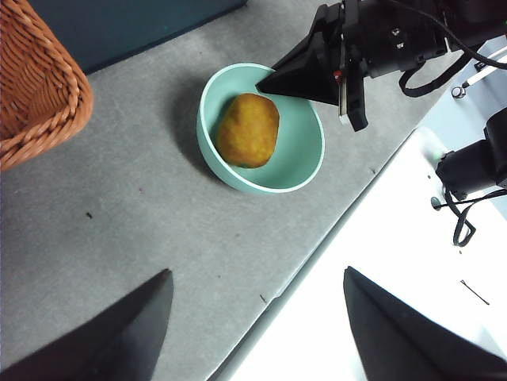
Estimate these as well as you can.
lateral/vertical alignment correction for the brown wicker basket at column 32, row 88
(in millimeters) Just the number. Positive means right and up. [-159, 50]
lateral/vertical alignment correction for the ochre-brown fruit
(in millimeters) Just the number. Positive means right and up. [-11, 11]
Is the teal-green bowl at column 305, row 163 on the left or right of the gripper as seen in the photo? right
Report the distance the ochre-brown fruit lies ahead of the fingertips along the gripper's heading. (in millimeters) Just the number. 207
How much further along its pointing direction must the tool tip go to reach the level of the brown wicker basket? (in millimeters) Just the number. 155
